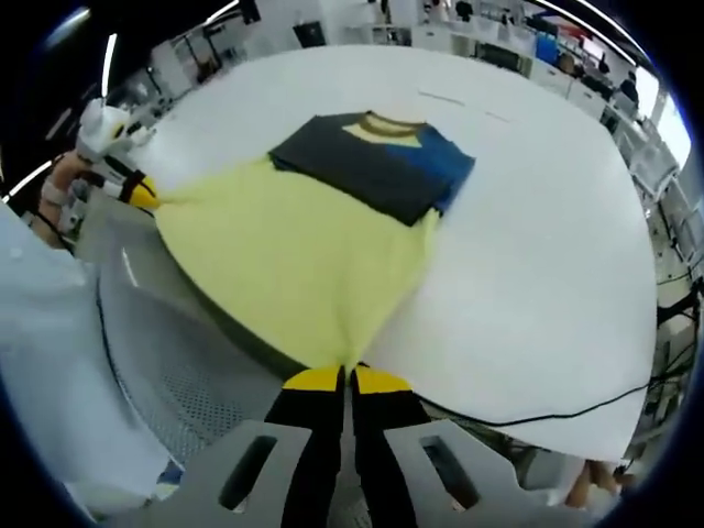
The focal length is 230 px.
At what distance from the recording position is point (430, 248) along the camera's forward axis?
256 millimetres

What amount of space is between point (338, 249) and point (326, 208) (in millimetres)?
67

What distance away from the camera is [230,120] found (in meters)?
0.55

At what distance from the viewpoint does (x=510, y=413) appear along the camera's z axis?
16.2 cm

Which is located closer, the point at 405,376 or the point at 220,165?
the point at 405,376

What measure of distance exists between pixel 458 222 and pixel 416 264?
0.09 meters

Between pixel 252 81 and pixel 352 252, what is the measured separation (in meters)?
1.04

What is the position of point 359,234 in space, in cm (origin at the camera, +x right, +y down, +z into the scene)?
(1.3, -3.3, 25.7)

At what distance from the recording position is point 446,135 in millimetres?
352

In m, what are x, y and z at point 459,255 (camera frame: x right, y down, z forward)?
(0.130, -0.010, 0.251)

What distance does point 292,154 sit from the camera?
362 mm

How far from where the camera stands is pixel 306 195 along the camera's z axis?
11.80 inches

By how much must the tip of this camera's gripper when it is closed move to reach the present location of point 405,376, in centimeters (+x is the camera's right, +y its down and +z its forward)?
(4.5, 5.5, 7.8)

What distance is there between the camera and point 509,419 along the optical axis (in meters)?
0.16

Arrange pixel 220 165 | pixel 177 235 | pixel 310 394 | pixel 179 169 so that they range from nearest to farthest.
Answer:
pixel 310 394
pixel 177 235
pixel 220 165
pixel 179 169

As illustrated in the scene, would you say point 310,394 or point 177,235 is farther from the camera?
point 177,235

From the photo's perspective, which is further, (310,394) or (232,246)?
(232,246)

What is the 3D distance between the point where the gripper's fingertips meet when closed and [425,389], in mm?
116

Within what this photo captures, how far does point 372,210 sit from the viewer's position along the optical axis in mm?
284

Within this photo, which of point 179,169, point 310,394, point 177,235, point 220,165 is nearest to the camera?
point 310,394

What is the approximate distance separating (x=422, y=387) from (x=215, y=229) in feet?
0.94

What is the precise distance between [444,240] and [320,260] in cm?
14.8

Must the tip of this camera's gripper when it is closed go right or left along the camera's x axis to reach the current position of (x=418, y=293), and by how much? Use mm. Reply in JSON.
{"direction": "right", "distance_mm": 64}

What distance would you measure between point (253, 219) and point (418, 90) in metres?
0.52

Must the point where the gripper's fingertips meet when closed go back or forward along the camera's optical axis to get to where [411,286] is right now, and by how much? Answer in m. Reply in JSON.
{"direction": "forward", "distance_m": 0.115}

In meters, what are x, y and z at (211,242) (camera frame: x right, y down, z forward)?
(-0.153, -0.024, 0.231)

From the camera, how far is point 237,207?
27.8 cm
